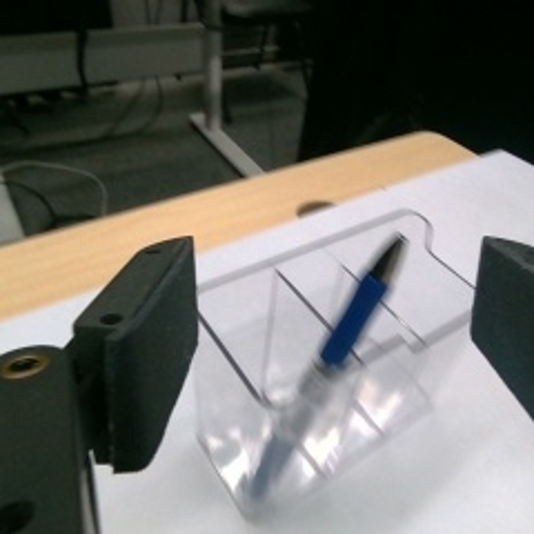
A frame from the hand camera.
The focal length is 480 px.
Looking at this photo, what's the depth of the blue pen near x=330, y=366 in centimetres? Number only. 17.1
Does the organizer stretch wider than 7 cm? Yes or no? Yes.
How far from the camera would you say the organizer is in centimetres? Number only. 17.5
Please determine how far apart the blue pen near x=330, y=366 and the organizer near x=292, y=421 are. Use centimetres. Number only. 2.5
